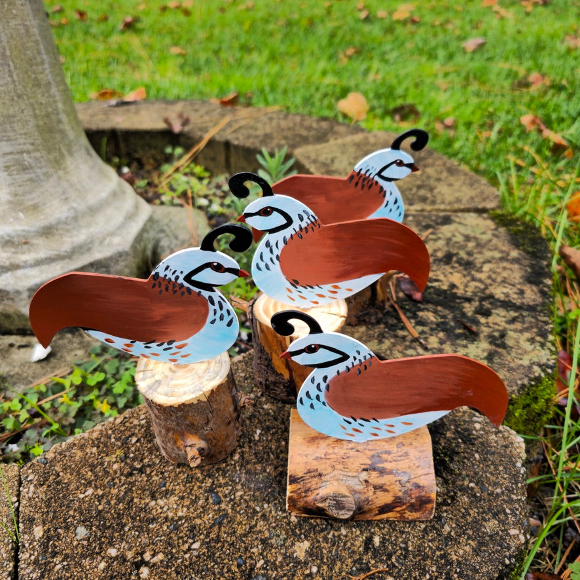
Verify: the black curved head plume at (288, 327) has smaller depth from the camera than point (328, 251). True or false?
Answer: true
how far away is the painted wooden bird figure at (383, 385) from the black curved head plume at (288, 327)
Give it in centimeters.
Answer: About 9.2 cm, straight-line.
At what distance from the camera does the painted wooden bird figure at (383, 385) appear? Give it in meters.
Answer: That's 0.638 m.
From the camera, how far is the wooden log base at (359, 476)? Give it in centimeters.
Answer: Estimated at 64.6 cm.
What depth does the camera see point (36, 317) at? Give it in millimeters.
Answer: About 648 mm from the camera.
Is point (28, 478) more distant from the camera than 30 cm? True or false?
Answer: true
